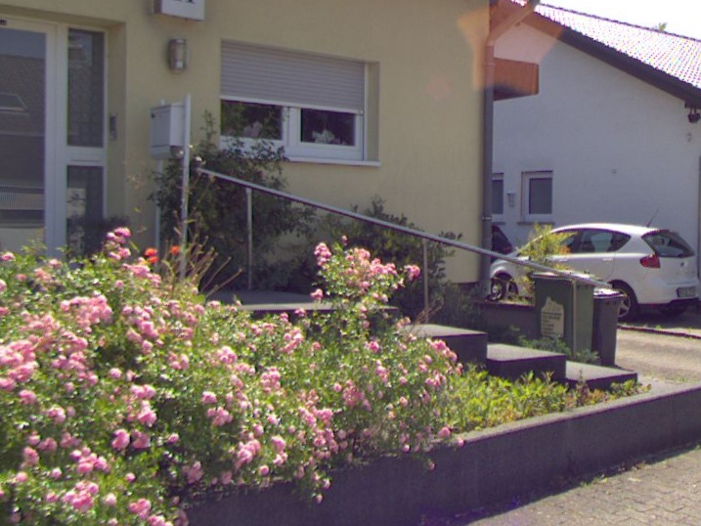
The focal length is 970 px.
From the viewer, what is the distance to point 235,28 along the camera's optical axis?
8452mm

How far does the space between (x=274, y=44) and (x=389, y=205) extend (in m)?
1.86

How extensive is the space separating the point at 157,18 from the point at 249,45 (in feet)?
3.14

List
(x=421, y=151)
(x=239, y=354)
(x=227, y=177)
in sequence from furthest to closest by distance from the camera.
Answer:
(x=421, y=151)
(x=227, y=177)
(x=239, y=354)

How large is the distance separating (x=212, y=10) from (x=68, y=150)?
5.35ft

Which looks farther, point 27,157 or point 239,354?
point 27,157

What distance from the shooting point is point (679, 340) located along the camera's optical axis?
43.4ft

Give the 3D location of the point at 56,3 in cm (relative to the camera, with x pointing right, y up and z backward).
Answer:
(-222, 191, -758)

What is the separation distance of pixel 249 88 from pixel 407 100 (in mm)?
1662

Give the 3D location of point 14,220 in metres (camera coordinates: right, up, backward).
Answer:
(-2.63, 0.33, -7.91)

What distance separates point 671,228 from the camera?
52.7ft

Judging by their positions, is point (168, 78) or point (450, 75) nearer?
point (168, 78)

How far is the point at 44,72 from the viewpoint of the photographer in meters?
7.85

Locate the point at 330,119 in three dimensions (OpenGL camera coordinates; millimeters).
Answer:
(-210, 1599, -11227)

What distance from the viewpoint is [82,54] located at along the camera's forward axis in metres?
8.17

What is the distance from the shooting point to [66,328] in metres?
3.91

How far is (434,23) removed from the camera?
9.75m

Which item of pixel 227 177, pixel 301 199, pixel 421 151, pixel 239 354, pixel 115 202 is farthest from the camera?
pixel 421 151

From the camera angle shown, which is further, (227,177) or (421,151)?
(421,151)

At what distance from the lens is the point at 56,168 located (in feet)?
26.1

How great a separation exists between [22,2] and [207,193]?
1978 millimetres

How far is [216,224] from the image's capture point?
7.85 m

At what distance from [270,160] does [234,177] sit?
1005mm
